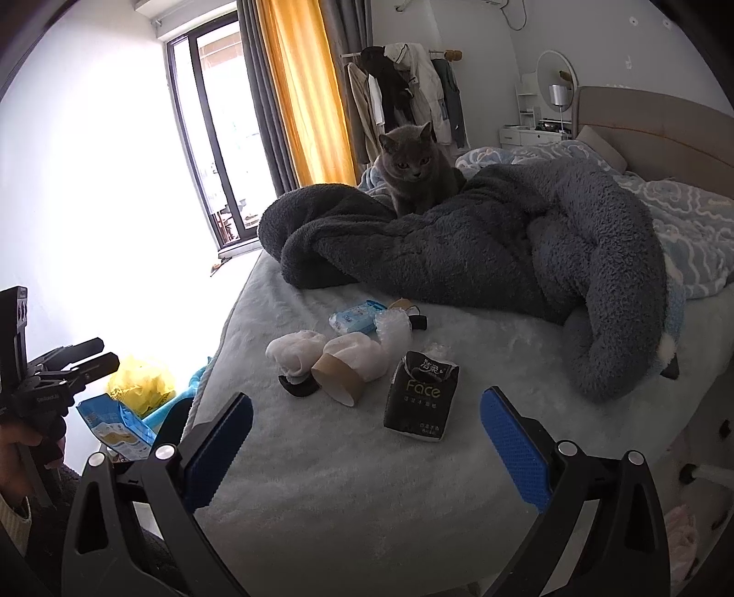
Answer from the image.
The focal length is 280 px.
<question>The spot at pixel (379, 352) vs the spot at pixel (282, 210): is the first one farther from the camera?</question>
<answer>no</answer>
<question>Guess how far the spot at pixel (436, 412) is from the lens. Use m.</question>
<answer>0.227 metres</answer>
<question>Which is at less depth: the spot at pixel (141, 253) or the spot at pixel (552, 376)?</question>
<answer>the spot at pixel (552, 376)</answer>
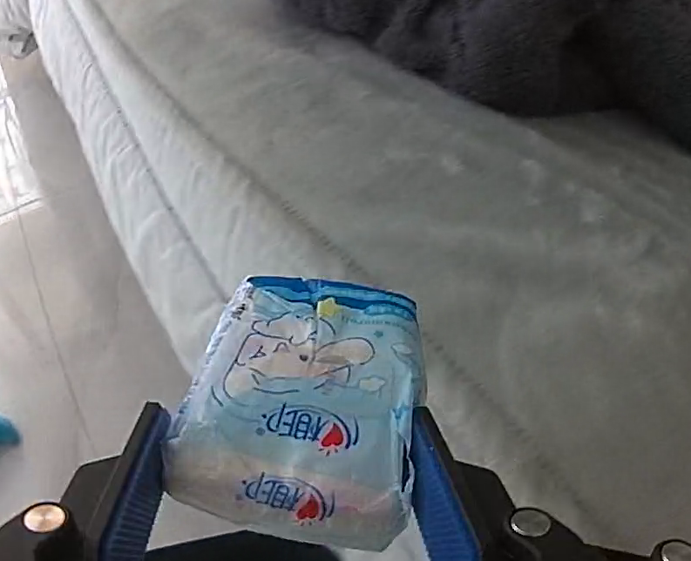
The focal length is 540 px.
<question>The spot at pixel (403, 330) vs the spot at pixel (359, 235): is the first one farther from the camera?</question>
<answer>no</answer>
<question>Guess how far the spot at pixel (342, 443) is from the lens. Use m.</question>
<answer>0.111 metres</answer>
<question>Which is at less depth: the spot at pixel (88, 146) or the spot at pixel (71, 131)?</question>
<answer>the spot at pixel (88, 146)</answer>
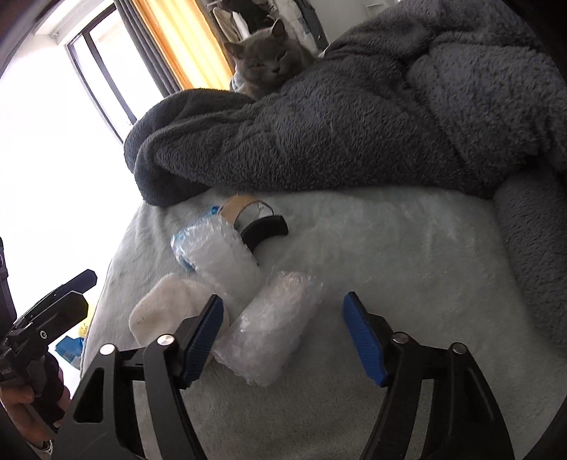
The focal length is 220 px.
<question>Guess how far the spot at pixel (441, 304) is from the lens. Use m.</question>
<answer>0.098 metres</answer>
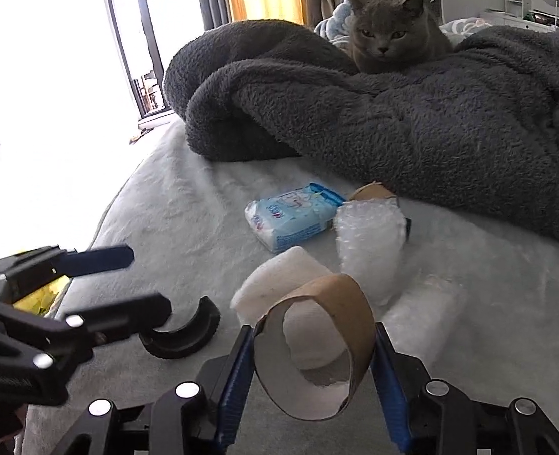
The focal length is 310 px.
<question>Guess how far the spot at pixel (265, 219) is from the lens. Use m.</question>
<answer>0.243 metres</answer>
